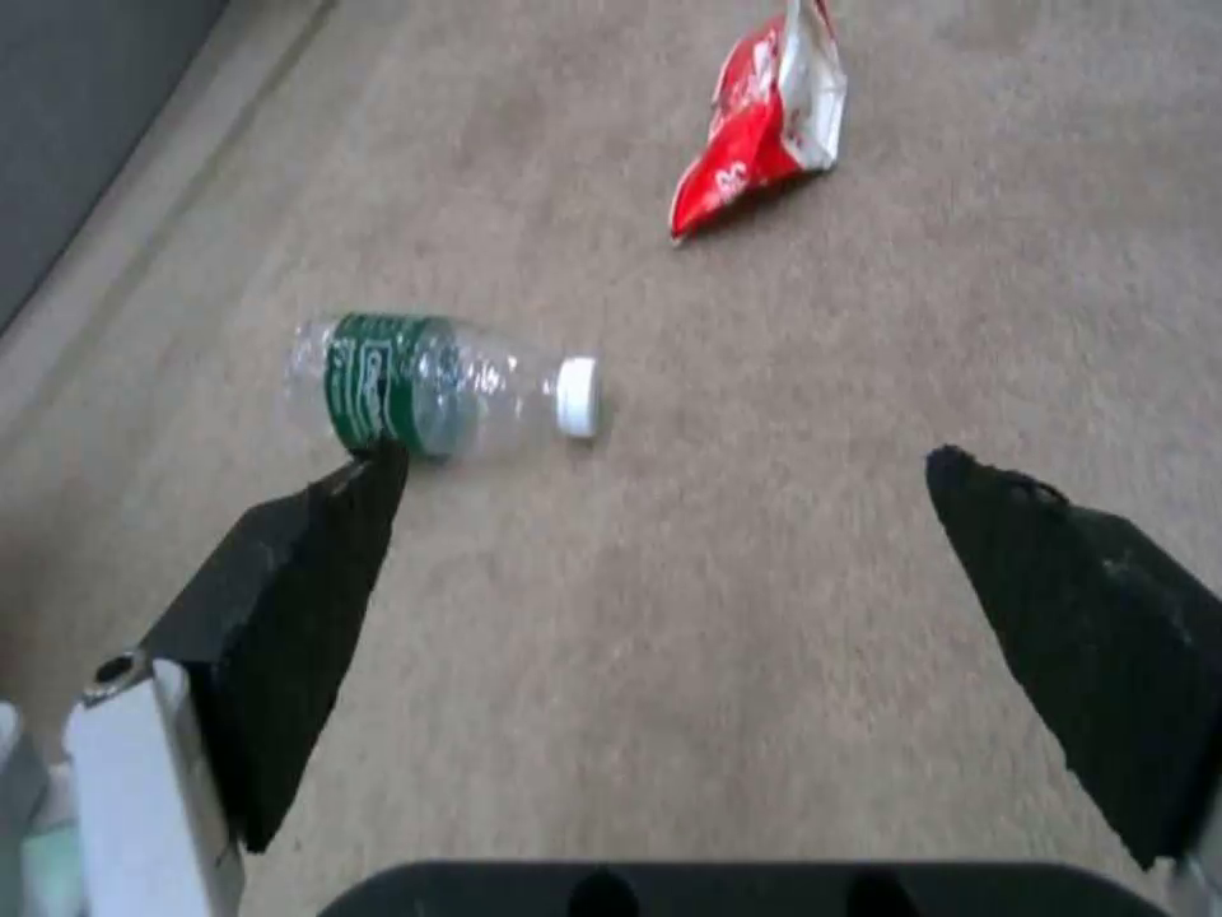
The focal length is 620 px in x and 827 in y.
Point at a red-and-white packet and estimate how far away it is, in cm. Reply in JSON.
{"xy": [778, 97], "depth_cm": 34.6}
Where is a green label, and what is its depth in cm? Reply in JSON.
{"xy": [371, 354], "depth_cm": 32.3}
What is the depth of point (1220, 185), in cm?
29.1
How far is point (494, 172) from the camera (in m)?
0.490
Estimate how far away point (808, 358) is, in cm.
31.4
